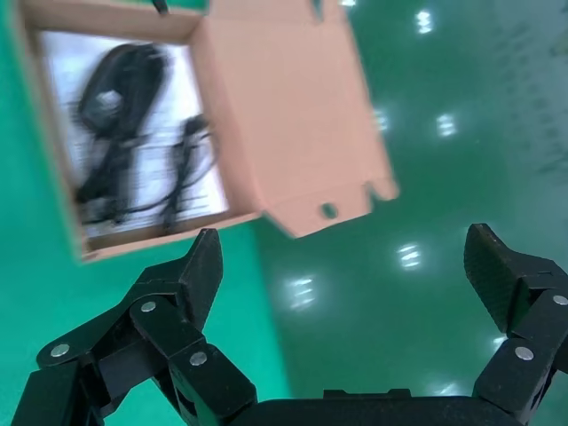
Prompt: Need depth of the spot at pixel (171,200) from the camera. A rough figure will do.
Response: 46 centimeters

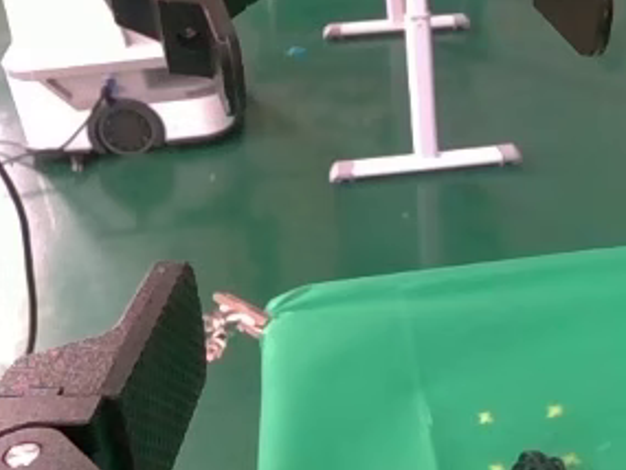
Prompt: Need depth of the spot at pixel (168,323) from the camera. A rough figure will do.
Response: 14 centimeters

